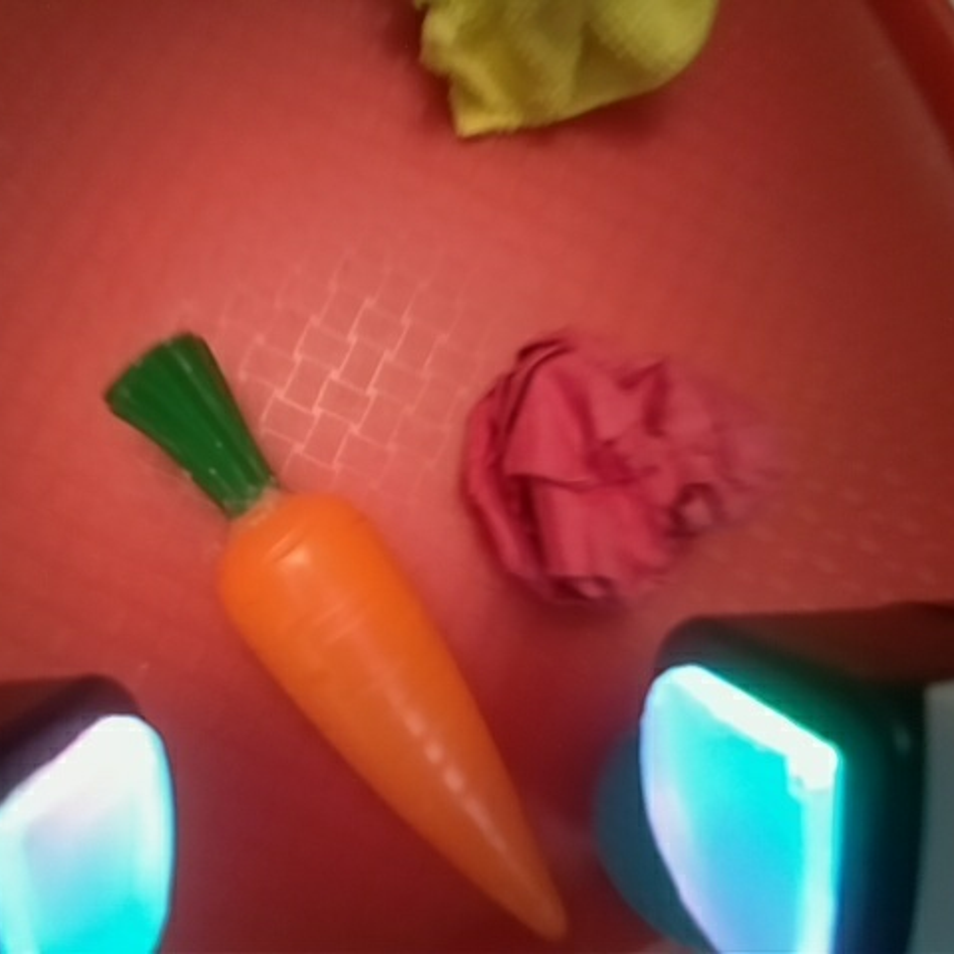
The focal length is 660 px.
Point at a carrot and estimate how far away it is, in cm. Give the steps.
Pixel: (358, 674)
Edges: (284, 689), (418, 600)
Apparent span = sqrt((418 - 284)^2 + (689 - 600)^2) = 161 px
True span: about 2.7 cm
Distance from the camera = focal length * true span / apparent span = 660 * 2.7 / 161 = 11.1 cm
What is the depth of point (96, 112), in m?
0.132
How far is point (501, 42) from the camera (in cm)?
12.2
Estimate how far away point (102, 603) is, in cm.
12.5
